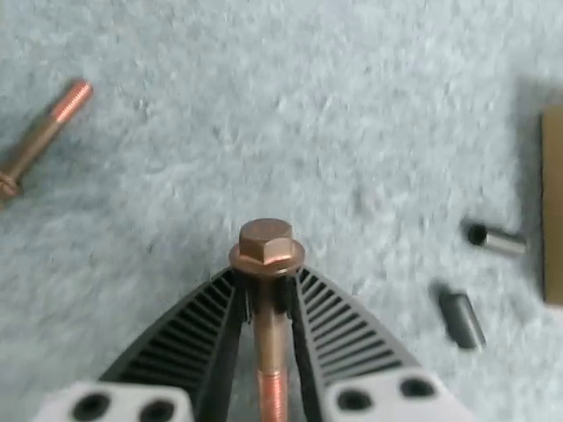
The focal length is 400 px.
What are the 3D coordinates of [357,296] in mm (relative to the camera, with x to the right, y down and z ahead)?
(47, 54, 248)

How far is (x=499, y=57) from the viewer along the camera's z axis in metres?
0.315

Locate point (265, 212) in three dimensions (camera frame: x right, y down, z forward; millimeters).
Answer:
(-10, 1, 240)

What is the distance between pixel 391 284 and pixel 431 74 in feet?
0.517

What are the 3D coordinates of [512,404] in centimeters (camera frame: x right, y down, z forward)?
(15.5, 13.1, 26.7)

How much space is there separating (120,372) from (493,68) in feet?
1.103

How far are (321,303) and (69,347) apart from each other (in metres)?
0.156

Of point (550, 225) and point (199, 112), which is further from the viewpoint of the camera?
point (550, 225)

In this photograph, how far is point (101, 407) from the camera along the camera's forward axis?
0.073 metres

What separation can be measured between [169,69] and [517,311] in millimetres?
284

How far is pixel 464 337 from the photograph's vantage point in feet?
0.833

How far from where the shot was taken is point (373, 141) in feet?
0.887

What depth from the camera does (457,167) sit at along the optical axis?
28.7cm

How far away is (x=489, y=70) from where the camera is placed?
0.310 meters

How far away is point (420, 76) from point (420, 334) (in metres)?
0.181

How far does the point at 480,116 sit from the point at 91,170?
0.271 metres

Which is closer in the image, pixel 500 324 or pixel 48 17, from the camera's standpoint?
pixel 48 17

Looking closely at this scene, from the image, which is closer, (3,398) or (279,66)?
(3,398)

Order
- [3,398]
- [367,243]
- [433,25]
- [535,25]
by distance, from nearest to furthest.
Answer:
[3,398] < [367,243] < [433,25] < [535,25]

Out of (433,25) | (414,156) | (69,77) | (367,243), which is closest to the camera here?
(69,77)

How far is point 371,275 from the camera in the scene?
253 mm

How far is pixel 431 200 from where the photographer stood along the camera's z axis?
27.6 cm

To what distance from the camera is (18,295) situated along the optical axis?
0.645 ft
